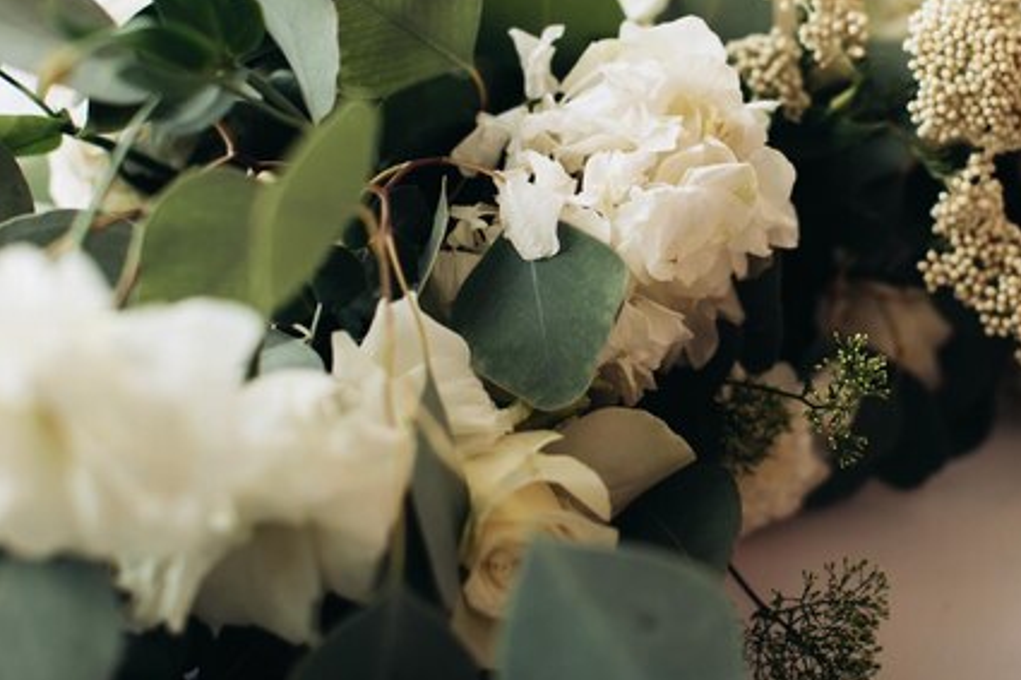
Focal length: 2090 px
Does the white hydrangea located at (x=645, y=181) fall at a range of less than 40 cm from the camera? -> Nope.
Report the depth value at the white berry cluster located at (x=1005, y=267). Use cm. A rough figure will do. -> About 64 cm.
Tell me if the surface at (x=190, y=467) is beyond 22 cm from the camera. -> Yep.
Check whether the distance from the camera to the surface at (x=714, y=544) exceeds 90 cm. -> Nope.
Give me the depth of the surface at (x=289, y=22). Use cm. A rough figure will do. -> About 56 cm.
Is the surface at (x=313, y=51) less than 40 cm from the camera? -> Nope.
